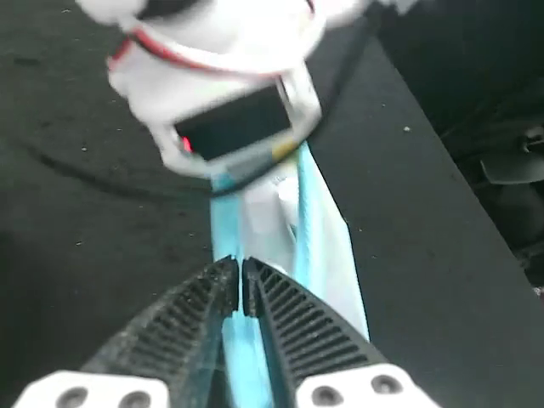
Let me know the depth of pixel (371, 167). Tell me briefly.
Looks like 16 inches.
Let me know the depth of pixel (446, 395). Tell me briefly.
Looks like 13 inches.
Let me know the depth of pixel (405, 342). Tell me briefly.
Looks like 13 inches.
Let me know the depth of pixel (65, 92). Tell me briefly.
Looks like 11 inches.
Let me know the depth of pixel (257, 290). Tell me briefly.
Looks like 5 inches.
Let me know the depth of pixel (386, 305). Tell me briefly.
Looks like 13 inches.
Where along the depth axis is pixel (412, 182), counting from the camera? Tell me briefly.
Estimated at 17 inches.
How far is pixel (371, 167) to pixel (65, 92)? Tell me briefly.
Somewhere around 11 inches.
